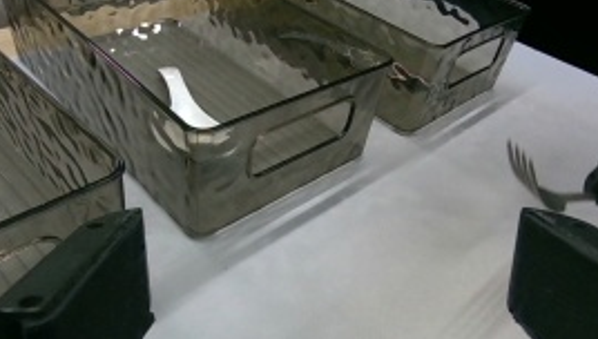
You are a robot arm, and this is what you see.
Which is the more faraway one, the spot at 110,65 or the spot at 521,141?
the spot at 521,141
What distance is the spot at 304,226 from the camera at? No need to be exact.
approx. 29 centimetres
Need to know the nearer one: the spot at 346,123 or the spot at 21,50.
the spot at 346,123
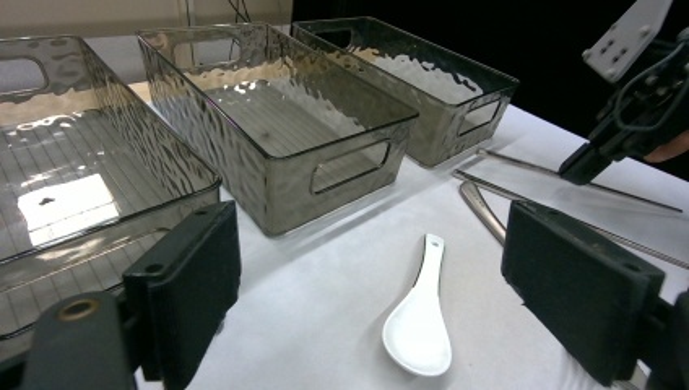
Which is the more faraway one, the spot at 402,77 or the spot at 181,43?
the spot at 402,77
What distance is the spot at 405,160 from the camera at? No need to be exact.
approx. 39 centimetres
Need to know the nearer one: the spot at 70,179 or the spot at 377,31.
the spot at 70,179
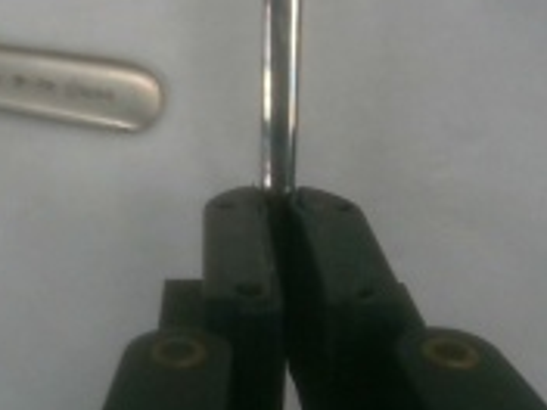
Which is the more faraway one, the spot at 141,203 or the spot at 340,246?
the spot at 141,203
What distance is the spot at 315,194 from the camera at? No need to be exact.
approx. 10 centimetres
